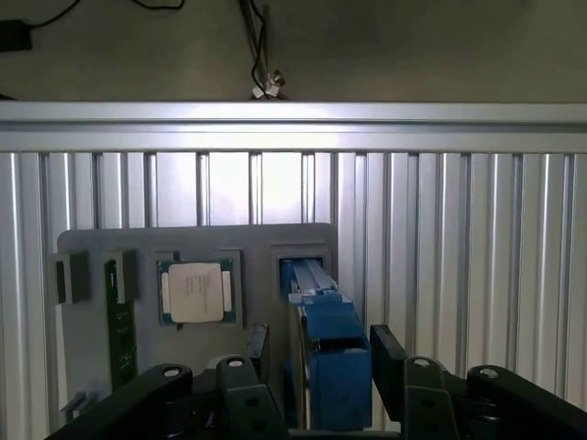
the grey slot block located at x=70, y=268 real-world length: 3 cm.
